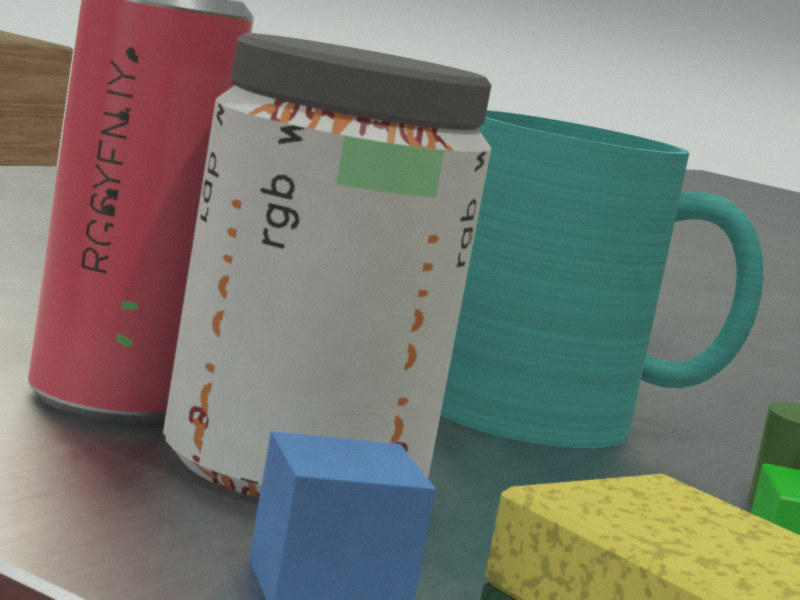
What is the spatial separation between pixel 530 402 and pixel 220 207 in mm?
163

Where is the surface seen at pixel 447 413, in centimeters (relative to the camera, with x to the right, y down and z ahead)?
(1.7, 4.1, 58.8)

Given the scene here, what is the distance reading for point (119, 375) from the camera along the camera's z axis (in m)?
0.503

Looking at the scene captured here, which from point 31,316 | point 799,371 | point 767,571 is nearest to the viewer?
point 767,571

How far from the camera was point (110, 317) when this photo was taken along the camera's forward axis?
49.9cm

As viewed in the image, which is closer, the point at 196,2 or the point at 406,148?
the point at 406,148

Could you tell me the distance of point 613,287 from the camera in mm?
570

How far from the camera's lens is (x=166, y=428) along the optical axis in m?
0.483

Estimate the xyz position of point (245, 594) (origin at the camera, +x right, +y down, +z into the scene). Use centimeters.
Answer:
(-3.7, 7.1, 39.3)

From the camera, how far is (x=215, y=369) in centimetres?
46.0

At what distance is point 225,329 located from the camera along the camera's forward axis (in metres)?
0.457

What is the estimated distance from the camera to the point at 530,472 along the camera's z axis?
0.540 m

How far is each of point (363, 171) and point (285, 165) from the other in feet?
0.070

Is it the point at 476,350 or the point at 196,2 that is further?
the point at 476,350

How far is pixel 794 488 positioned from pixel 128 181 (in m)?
0.224

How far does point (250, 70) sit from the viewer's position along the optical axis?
0.453 meters

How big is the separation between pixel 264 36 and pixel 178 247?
7.2cm

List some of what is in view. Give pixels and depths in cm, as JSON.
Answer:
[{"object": "jar", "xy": [326, 254], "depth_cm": 44.4}, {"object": "can", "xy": [129, 201], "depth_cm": 49.3}]
